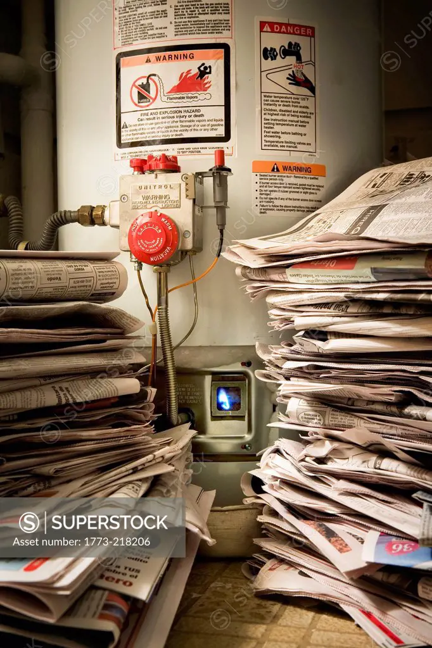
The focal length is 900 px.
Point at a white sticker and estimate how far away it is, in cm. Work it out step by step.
Location: (286, 87)
Endpoints: (284, 22), (290, 150)
Span in the image = sqrt((290 - 284)^2 + (150 - 22)^2) = 128 px
Actual span: about 15.5 cm
Depth = focal length * actual span / span in the image = 900 * 15.5 / 128 = 109.0 cm
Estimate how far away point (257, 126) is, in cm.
108.0
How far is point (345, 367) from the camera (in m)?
0.961
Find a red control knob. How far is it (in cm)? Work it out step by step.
Location: (153, 238)
Endpoints: (152, 211), (154, 265)
Span in the image = sqrt((154 - 152)^2 + (265 - 211)^2) = 54 px
Actual span: about 6.2 cm
Depth = focal length * actual span / span in the image = 900 * 6.2 / 54 = 103.3 cm
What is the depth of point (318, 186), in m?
1.104
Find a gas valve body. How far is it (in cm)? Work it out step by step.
Location: (159, 211)
Endpoints: (157, 157), (163, 264)
Span in the image = sqrt((163 - 157)^2 + (264 - 157)^2) = 107 px
Actual span: about 12.3 cm
Depth = focal length * actual span / span in the image = 900 * 12.3 / 107 = 103.5 cm
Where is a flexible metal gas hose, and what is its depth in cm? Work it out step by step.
Location: (167, 349)
Endpoints: (159, 270), (173, 424)
Span in the image = sqrt((173 - 159)^2 + (424 - 270)^2) = 155 px
Actual span: about 18.3 cm
Depth = focal length * actual span / span in the image = 900 * 18.3 / 155 = 106.3 cm
